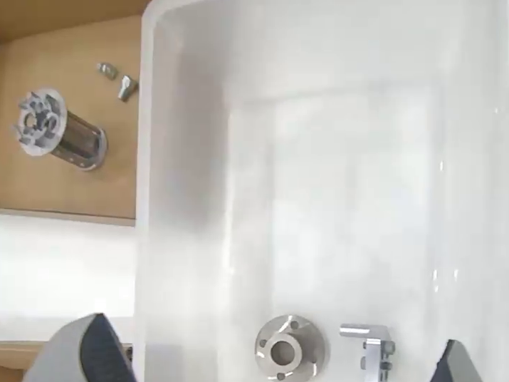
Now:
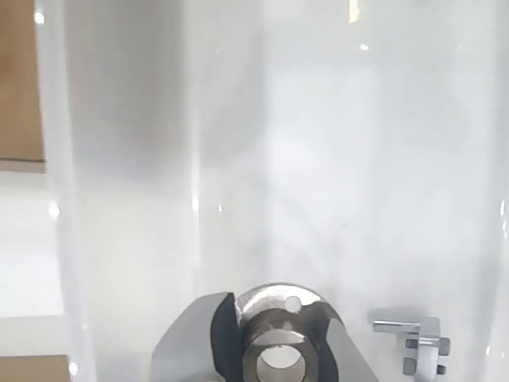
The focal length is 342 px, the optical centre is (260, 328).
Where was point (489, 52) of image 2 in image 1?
[426, 141]
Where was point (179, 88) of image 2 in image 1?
[222, 176]
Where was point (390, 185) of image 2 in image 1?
[354, 234]
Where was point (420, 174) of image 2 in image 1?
[375, 226]
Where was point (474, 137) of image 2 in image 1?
[415, 199]
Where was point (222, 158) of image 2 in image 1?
[244, 218]
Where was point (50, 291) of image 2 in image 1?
[133, 299]
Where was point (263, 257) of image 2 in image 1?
[267, 281]
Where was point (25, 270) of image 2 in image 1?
[121, 285]
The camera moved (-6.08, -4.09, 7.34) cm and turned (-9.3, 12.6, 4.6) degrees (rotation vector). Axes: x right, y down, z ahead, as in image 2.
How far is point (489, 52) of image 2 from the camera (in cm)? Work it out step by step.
Match in image 1: (426, 141)
Lens distortion: too large to triangulate
Depth ≈ 15.9 cm
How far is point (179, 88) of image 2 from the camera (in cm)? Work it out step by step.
Match in image 1: (222, 176)
Lens distortion: too large to triangulate
Depth ≈ 17.4 cm
